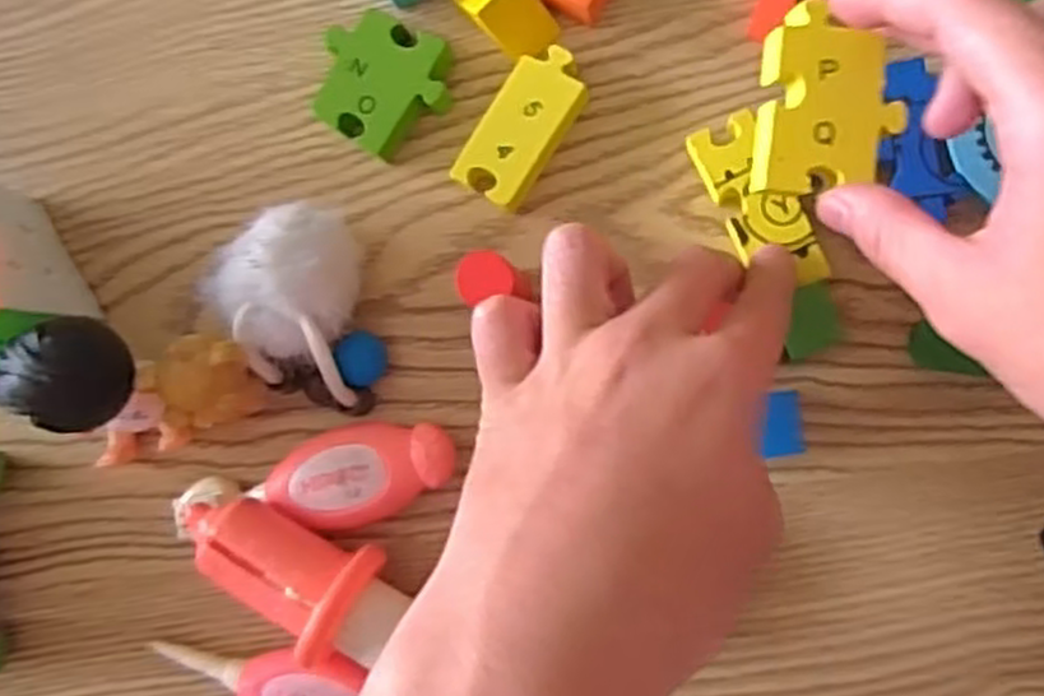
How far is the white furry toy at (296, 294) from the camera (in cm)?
32.5
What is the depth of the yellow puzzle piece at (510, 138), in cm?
33.9
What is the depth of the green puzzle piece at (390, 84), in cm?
34.4
